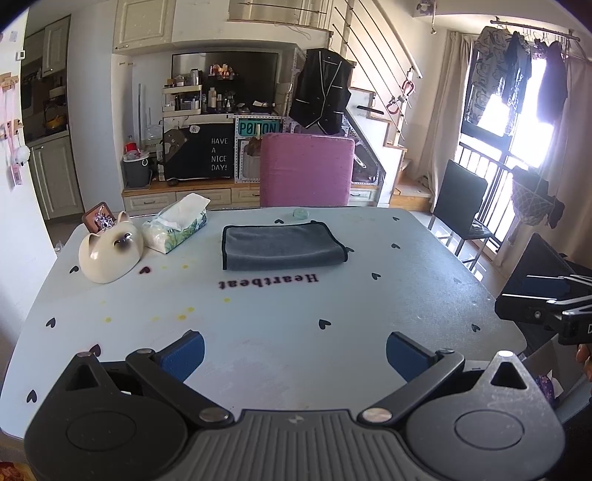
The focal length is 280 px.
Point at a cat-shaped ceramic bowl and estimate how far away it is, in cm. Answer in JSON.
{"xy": [107, 254], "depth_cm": 50.0}
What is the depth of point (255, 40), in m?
1.503
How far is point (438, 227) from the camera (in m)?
2.451
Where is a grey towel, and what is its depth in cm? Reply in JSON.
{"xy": [249, 248], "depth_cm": 67.1}
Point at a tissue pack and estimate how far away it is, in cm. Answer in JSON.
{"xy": [181, 219], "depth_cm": 65.7}
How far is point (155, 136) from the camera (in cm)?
215.1
